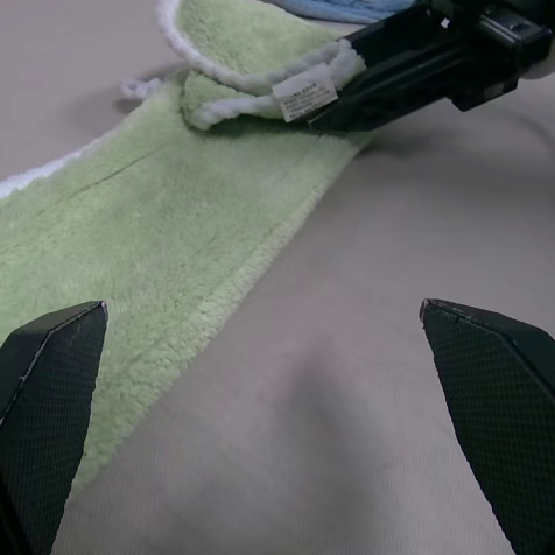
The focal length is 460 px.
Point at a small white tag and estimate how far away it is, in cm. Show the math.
Position in the image: (307, 91)
Edges: (280, 104), (332, 80)
Apparent size = √((332 - 280)² + (104 - 80)²) = 57 px
Actual size ≈ 2.4 cm
Distance = focal length · actual size / apparent size = 460 · 2.4 / 57 = 19.4 cm
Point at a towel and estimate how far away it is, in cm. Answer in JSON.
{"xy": [159, 222], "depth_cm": 17.2}
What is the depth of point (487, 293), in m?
0.168
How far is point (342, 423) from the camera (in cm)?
13.2
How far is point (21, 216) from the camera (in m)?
0.166
